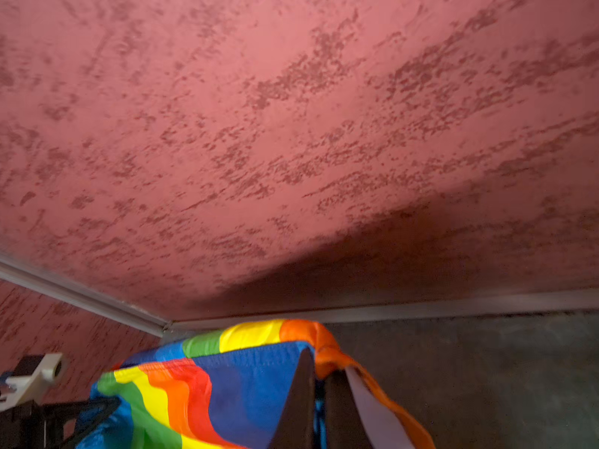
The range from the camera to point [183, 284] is 48.1 centimeters.
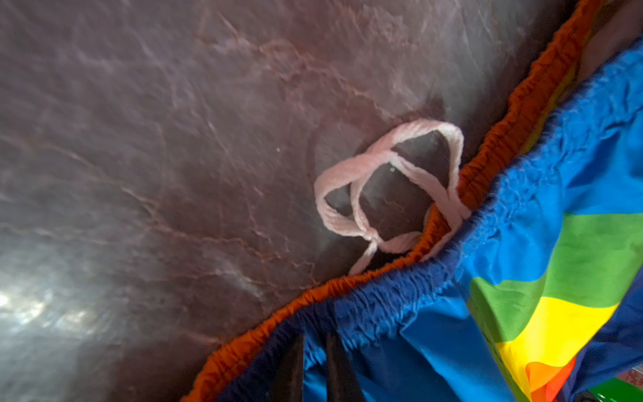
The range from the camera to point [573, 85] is 12.5 centimeters.
